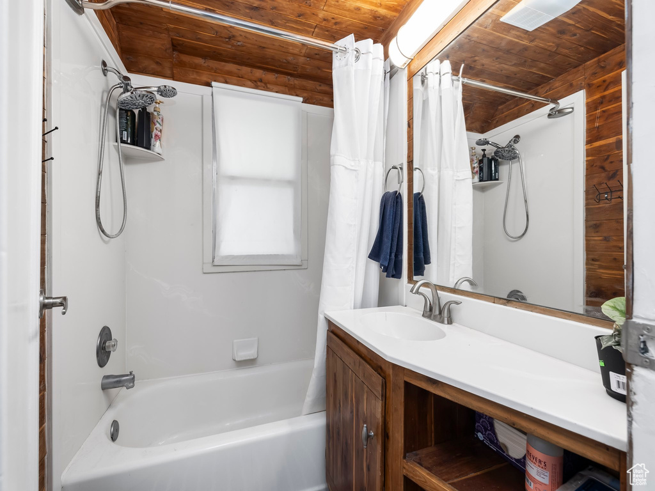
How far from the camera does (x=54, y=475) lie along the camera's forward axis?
0.94m

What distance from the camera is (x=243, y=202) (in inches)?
74.9

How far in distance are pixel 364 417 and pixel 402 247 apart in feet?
2.72

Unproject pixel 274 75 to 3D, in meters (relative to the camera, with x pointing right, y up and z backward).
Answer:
(-0.37, 1.20, -2.00)

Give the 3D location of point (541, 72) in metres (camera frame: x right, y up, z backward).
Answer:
(0.68, 0.55, -0.90)

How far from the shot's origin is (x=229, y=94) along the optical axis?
1.86 metres

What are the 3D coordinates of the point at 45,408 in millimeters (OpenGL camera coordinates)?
(-908, -527, -910)

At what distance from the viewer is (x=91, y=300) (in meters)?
1.23

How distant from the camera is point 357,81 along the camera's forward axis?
1.45 meters

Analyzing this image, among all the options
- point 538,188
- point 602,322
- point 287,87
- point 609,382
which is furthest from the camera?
point 287,87

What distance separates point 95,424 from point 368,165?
1759mm

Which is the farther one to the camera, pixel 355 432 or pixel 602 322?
pixel 355 432

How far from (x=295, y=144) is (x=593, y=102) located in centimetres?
160

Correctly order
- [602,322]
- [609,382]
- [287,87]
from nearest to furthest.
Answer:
[609,382] < [602,322] < [287,87]

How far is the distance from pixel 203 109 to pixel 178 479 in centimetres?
194

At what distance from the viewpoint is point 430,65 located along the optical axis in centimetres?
134

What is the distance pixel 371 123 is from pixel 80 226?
4.58ft

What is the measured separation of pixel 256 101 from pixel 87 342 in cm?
165

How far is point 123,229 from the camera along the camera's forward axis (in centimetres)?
157

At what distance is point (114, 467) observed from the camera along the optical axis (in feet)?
3.34

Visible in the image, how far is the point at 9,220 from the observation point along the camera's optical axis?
1.38 feet

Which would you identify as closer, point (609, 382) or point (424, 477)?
point (609, 382)

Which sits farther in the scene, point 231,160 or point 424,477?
point 231,160
